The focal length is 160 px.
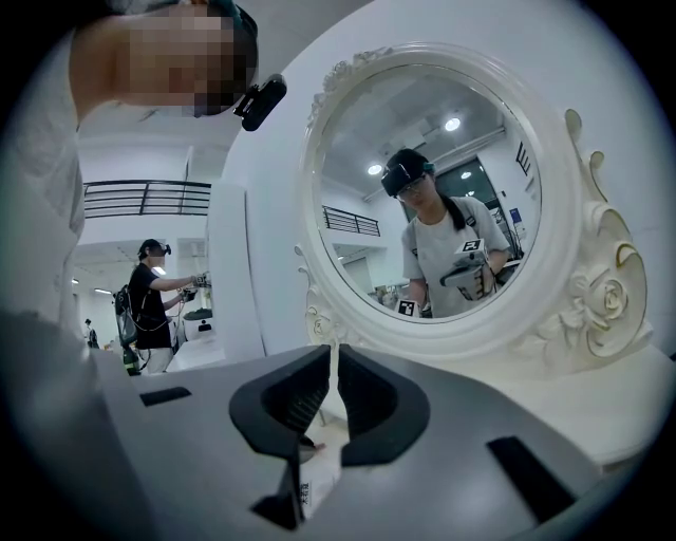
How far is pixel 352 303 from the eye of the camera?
0.309 m

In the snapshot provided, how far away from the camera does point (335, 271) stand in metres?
0.373

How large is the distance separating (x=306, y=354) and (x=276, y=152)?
0.869m

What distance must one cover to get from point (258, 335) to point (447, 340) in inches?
39.63

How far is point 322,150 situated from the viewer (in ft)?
1.306

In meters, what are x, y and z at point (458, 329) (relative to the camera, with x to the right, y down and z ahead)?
(0.158, 0.082, 0.175)

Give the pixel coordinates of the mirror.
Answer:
(445, 191)

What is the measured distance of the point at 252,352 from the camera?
83.0cm

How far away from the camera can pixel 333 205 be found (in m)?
0.420

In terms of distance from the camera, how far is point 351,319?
0.305 meters

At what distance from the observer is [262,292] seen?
82.1cm

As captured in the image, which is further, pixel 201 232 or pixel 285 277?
pixel 201 232

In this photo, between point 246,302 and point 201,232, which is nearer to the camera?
point 246,302

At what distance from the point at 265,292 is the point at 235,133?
4.768m

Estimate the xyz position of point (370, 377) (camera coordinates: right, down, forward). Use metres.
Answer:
(0.015, 0.055, 0.070)

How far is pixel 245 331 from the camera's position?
32.83 inches

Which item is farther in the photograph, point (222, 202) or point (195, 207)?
point (195, 207)

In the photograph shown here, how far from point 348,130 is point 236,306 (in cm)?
99.4
